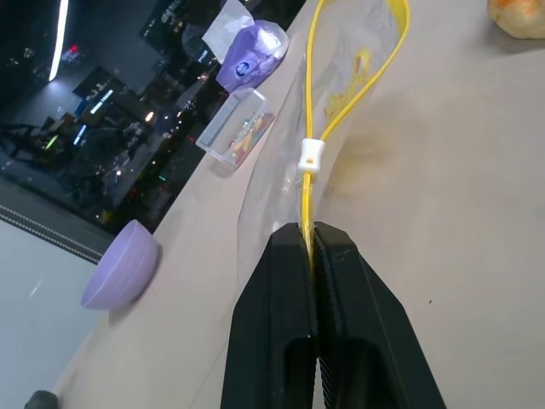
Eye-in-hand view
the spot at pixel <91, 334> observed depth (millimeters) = 522
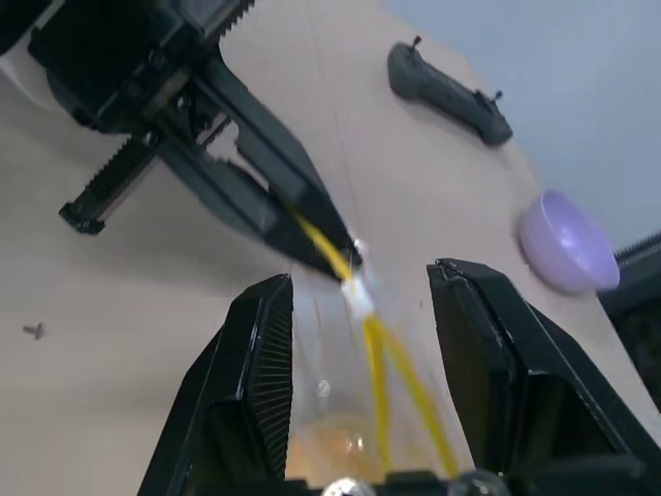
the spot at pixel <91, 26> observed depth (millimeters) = 106
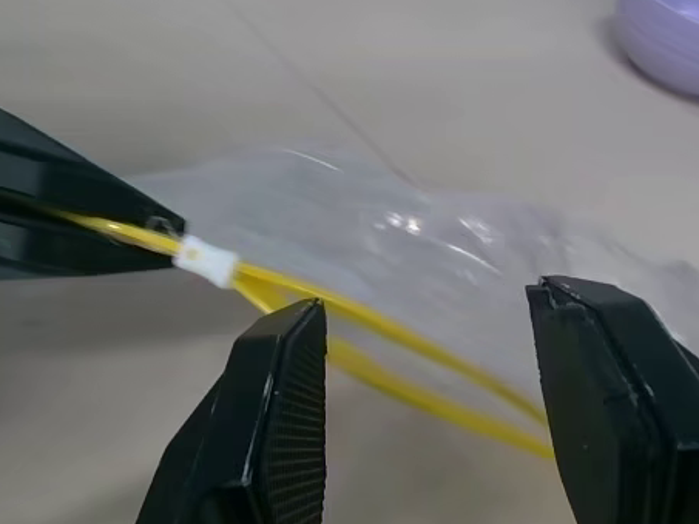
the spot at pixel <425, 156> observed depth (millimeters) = 263
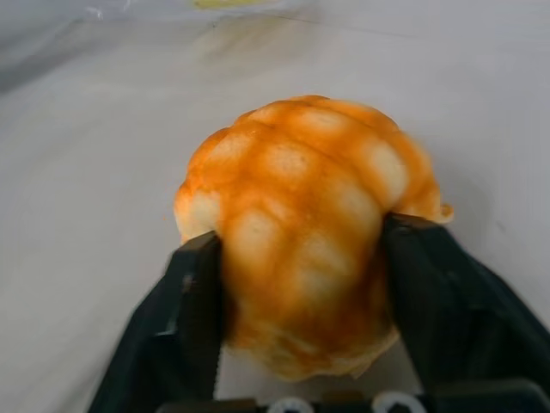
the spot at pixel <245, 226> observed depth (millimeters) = 80
